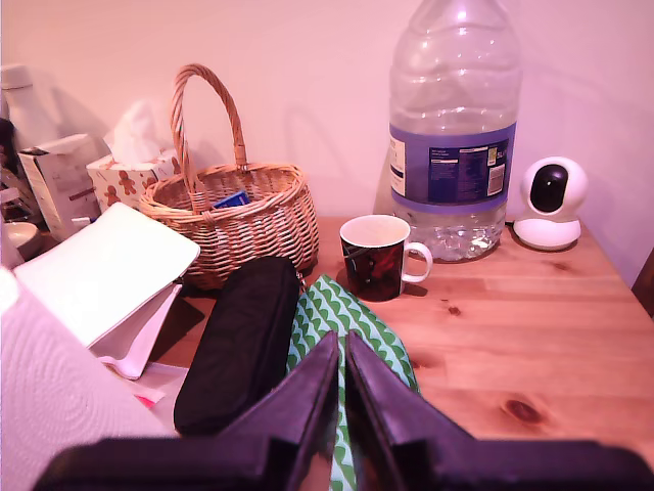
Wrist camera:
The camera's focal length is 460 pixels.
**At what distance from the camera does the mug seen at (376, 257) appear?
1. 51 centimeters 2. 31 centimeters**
1. 51 centimeters

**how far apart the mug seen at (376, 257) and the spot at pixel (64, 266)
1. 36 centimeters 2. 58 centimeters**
1. 36 centimeters

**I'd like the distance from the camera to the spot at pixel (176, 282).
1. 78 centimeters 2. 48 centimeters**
2. 48 centimeters

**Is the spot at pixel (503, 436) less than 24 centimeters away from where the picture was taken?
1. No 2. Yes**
1. No

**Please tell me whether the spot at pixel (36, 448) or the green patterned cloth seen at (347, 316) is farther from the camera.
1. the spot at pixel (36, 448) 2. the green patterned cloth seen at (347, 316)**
2. the green patterned cloth seen at (347, 316)

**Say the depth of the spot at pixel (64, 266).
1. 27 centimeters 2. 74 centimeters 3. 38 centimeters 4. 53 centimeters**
4. 53 centimeters

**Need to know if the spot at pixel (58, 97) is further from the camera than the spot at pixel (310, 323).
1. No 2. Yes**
2. Yes

